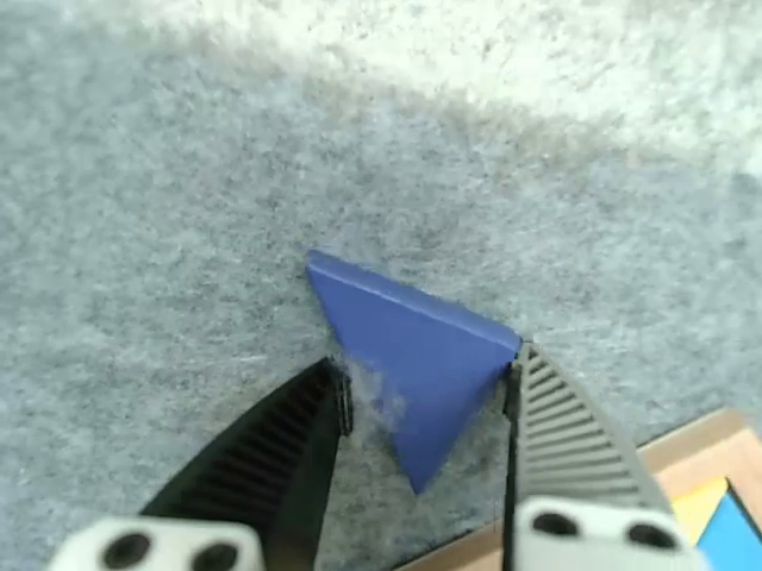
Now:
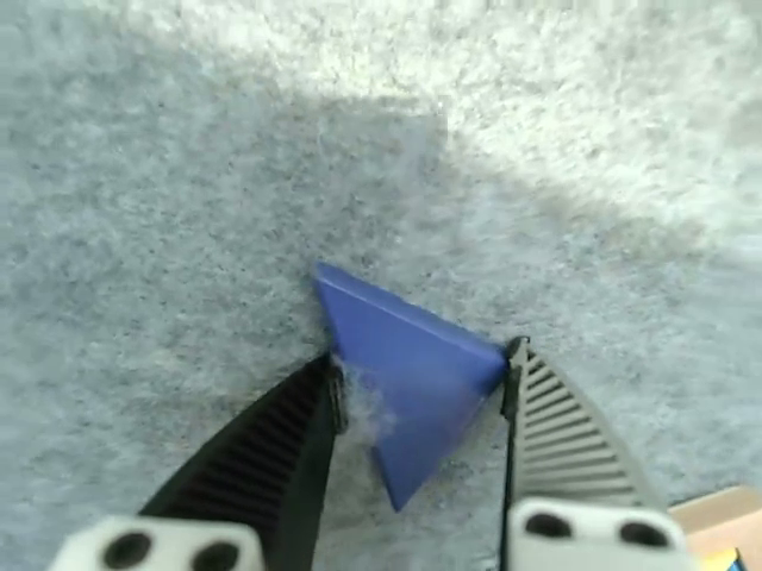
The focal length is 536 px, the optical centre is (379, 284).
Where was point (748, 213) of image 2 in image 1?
[665, 96]
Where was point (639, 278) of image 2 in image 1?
[561, 186]
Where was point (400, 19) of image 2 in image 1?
out of view
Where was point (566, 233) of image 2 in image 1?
[471, 145]
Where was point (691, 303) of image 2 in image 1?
[623, 207]
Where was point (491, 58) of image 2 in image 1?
out of view
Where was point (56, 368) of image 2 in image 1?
out of view
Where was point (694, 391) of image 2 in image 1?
[648, 307]
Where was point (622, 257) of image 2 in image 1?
[537, 164]
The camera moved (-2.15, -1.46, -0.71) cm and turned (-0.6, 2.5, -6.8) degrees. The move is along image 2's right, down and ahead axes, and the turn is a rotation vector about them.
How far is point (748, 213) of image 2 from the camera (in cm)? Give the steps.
Match in image 1: (665, 96)
Lens distortion: small
Corrected for the turn = (665, 96) rotated by (0.6, -2.5, 6.8) degrees = (657, 127)
Shift in x = 657 - 748 = -91 px
Pixels from centre = 657 - 379 = 278 px
Depth = (focal length * move right - pixels from centre * move ahead) / shift = (536 * (-2.15) - 278 * (-0.71)) / (-91) = (-1152.4 - (-197.38)) / (-91) = -955.02 / (-91) = 10.5 cm
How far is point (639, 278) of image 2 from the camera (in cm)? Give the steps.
Match in image 1: (561, 186)
Lens distortion: small
Corrected for the turn = (561, 186) rotated by (0.6, -2.5, 6.8) degrees = (546, 202)
Shift in x = 546 - 639 = -93 px
Pixels from centre = 546 - 379 = 167 px
Depth = (focal length * move right - pixels from centre * move ahead) / shift = (536 * (-2.15) - 167 * (-0.71)) / (-93) = (-1152.4 - (-118.57)) / (-93) = -1033.83 / (-93) = 11.1 cm
